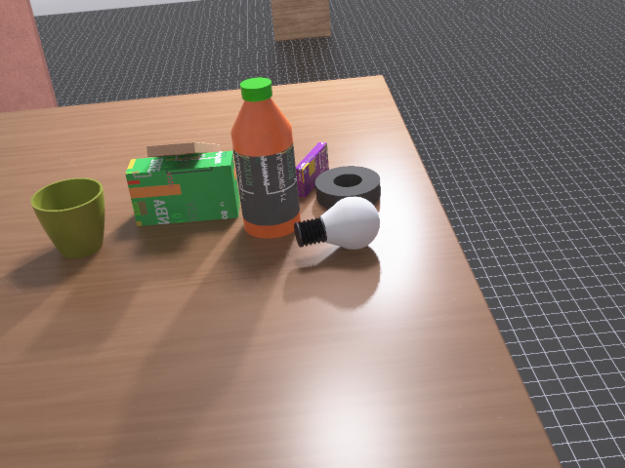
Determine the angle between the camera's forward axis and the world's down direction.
59°
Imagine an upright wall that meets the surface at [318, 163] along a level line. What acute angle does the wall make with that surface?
0°
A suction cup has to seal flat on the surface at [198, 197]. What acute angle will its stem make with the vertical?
90°
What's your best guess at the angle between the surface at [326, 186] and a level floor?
1°
